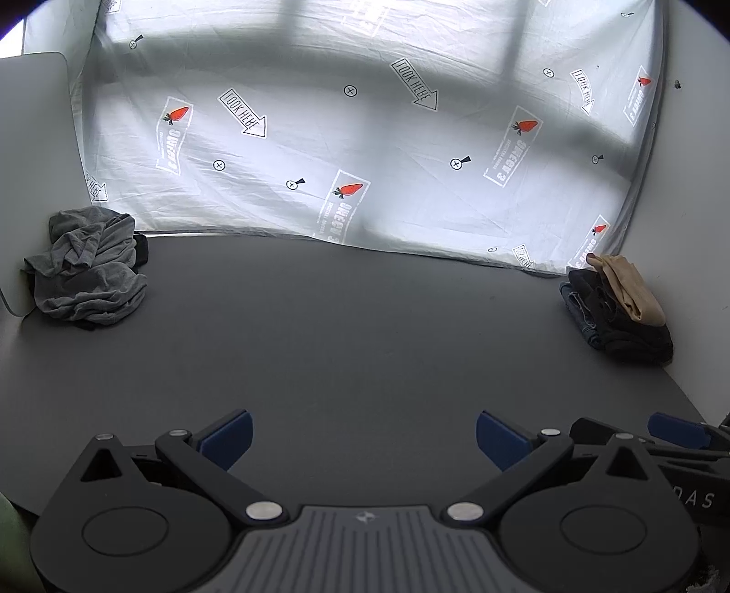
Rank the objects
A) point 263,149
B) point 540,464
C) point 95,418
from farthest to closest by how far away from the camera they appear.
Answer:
point 263,149, point 95,418, point 540,464

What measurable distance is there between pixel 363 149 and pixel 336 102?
12.9 centimetres

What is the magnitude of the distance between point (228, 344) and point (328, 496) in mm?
285

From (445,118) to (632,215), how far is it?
73.7cm

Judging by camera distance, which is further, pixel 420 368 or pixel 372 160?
pixel 372 160

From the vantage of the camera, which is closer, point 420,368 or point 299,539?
point 299,539

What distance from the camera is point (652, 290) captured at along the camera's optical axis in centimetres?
77.0

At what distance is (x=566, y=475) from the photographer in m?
0.081

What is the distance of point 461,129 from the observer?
2.216ft

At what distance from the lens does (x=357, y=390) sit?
18.56 inches

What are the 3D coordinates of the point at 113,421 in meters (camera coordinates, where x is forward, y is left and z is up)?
(0.337, 0.323, -0.114)

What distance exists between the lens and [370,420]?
16.99 inches

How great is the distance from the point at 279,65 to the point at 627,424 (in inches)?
40.96

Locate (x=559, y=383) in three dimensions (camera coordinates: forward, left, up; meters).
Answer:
(0.572, -0.369, -0.099)

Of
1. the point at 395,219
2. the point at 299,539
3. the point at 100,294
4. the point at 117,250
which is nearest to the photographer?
the point at 299,539

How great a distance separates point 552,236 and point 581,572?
1.084m

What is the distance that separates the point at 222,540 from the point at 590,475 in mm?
81

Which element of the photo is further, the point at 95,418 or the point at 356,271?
the point at 356,271

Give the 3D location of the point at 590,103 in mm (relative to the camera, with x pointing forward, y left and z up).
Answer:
(615, -612, 622)

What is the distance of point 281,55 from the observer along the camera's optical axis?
21.46 inches

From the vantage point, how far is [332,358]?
1.687ft

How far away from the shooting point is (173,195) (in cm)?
71.6

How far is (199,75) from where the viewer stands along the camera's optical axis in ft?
1.772
